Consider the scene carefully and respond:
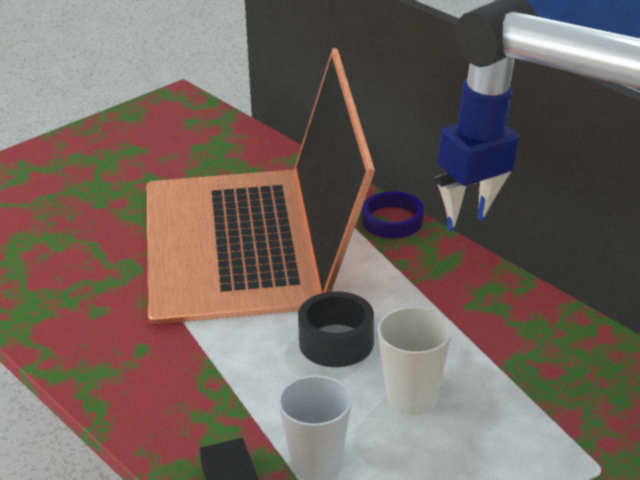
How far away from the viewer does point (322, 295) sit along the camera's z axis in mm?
1609

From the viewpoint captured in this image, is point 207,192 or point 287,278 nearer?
point 287,278

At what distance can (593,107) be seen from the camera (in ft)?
5.671

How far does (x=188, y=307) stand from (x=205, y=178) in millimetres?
332

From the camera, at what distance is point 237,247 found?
1.766 m

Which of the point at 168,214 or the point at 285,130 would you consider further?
the point at 285,130

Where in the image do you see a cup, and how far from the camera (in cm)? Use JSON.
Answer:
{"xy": [317, 440], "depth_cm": 134.9}

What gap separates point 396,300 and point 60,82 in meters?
2.209

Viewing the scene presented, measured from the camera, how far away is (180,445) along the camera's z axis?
4.774 ft

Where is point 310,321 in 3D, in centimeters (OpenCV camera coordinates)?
(-1.3, 10.7, 160.5)

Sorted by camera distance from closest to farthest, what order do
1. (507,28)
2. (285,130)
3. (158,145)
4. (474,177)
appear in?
(507,28) < (474,177) < (158,145) < (285,130)

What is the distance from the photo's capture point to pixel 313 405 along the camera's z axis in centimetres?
141.5

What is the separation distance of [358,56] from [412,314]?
0.726m

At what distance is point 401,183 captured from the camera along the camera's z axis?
7.008 feet

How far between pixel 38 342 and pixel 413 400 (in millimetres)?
514

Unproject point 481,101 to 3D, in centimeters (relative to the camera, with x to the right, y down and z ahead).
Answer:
(18.7, -16.0, 141.0)

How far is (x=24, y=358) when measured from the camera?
1594 millimetres

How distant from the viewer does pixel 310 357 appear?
1.570 meters
